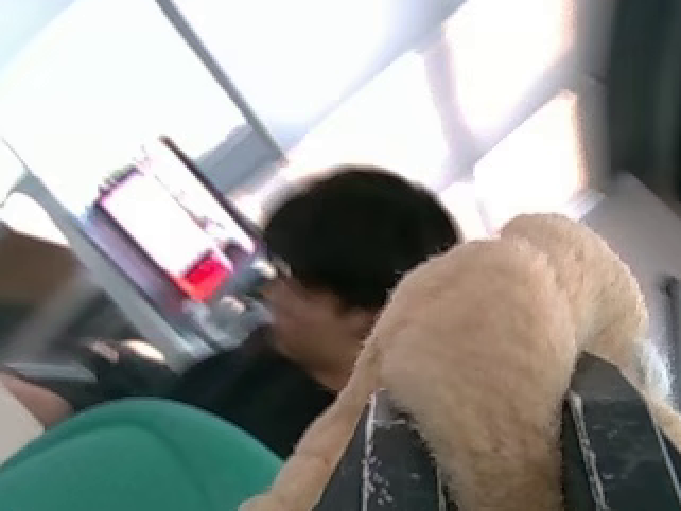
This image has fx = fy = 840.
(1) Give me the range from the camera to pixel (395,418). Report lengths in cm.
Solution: 7.4 centimeters.
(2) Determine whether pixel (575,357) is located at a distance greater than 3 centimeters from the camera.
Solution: Yes.
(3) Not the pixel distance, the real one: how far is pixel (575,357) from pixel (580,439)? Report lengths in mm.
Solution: 16 millimeters.
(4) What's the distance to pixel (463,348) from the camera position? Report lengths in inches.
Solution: 3.1 inches.
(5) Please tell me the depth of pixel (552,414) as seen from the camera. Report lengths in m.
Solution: 0.074 meters.
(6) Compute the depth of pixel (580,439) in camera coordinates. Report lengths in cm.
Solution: 6.8 centimeters.
